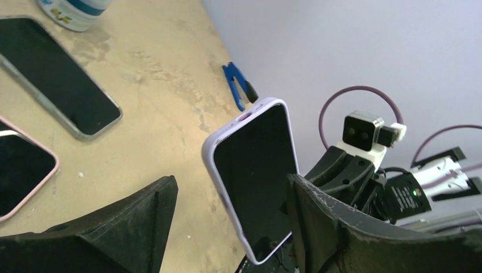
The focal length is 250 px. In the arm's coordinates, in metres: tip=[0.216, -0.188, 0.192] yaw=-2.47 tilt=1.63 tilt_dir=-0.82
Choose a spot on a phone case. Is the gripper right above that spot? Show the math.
Phone case: at (86, 137)
Where the gripper would land: (74, 256)
Gap right in the picture ≈ -0.053 m, ignoring height (the point only appears right of the landing spot because of the viewpoint)
Gap up in the picture ≈ 0.110 m
Picture right, in the arm's axes = (cos(yaw), sin(yaw)) = (cos(-2.47), sin(-2.47)) = (-0.783, -0.622)
Picture up, in the arm's axes = (-sin(yaw), cos(yaw)) = (0.622, -0.783)
Move = gap right × picture right + gap up × picture up = -0.053 × (-0.783, -0.622) + 0.110 × (0.622, -0.783) = (0.110, -0.053) m
New position = tip + move = (0.216, -0.188) + (0.110, -0.053) = (0.326, -0.241) m
Distance to move = √(0.110² + (-0.053)²) = 0.122 m
Lined up (within 0.02 m)? 0.122 ≥ 0.02, so no
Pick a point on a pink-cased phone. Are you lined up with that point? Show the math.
Pink-cased phone: at (4, 120)
Where the gripper would land: (74, 256)
Gap right in the picture ≈ -0.113 m
Gap up in the picture ≈ 0.076 m
Picture right, in the arm's axes = (cos(yaw), sin(yaw)) = (cos(-2.47), sin(-2.47)) = (-0.783, -0.622)
Picture up, in the arm's axes = (-sin(yaw), cos(yaw)) = (0.622, -0.783)
Move = gap right × picture right + gap up × picture up = -0.113 × (-0.783, -0.622) + 0.076 × (0.622, -0.783) = (0.136, 0.011) m
New position = tip + move = (0.216, -0.188) + (0.136, 0.011) = (0.352, -0.177) m
Distance to move = √(0.136² + 0.011²) = 0.136 m
Lined up (within 0.02 m)? 0.136 ≥ 0.02, so no
